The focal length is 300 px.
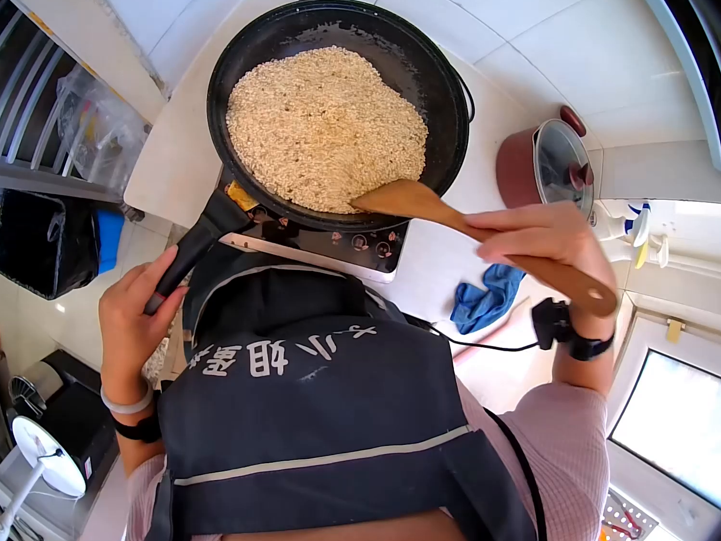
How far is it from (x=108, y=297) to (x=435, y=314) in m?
0.527

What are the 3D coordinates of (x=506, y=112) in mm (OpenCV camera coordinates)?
(370, -391, 595)

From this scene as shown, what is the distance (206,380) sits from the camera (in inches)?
8.52

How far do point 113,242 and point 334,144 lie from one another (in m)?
1.231

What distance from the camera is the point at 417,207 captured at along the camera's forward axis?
290 millimetres

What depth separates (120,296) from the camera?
201mm

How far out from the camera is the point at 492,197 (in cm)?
65.6

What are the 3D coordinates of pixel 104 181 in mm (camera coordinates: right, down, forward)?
(-880, -317, 705)

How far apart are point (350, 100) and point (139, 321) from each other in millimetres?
365

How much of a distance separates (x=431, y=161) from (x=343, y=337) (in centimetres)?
27.7

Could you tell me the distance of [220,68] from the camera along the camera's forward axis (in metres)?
0.256

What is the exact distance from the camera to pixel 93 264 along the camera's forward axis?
0.777 m

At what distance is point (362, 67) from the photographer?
371mm

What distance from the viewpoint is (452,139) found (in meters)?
0.365

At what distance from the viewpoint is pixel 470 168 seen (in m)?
0.671

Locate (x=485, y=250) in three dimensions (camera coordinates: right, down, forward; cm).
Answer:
(9.7, -1.6, 21.4)
